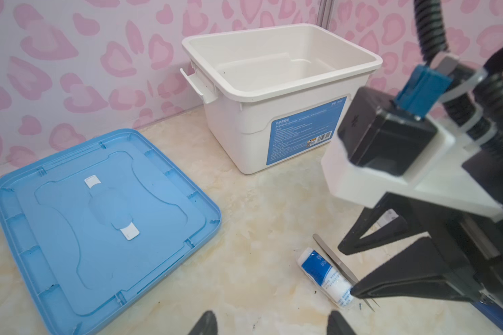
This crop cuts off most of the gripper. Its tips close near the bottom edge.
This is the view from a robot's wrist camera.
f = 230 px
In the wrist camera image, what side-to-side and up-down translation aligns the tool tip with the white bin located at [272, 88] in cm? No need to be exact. Move 1 cm right and 7 cm up to align with the white bin.
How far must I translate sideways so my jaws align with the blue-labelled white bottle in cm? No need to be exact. Should be 7 cm right.
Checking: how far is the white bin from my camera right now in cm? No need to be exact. 33 cm, roughly.
